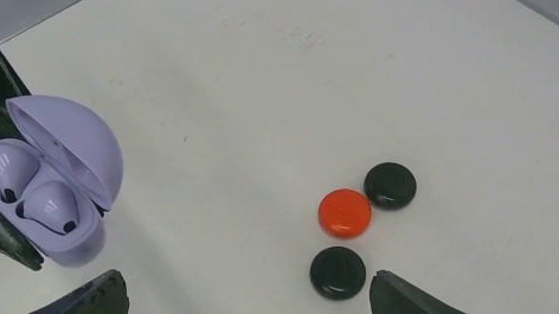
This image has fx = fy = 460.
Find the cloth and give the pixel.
Not in frame.
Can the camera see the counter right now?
Yes.
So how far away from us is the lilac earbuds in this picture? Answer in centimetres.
13.8 centimetres.
